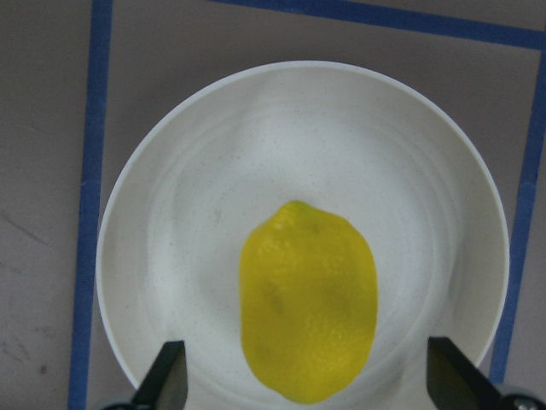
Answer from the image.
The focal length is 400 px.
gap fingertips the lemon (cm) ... 3
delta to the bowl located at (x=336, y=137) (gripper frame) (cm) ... right 2; up 9; forward 5
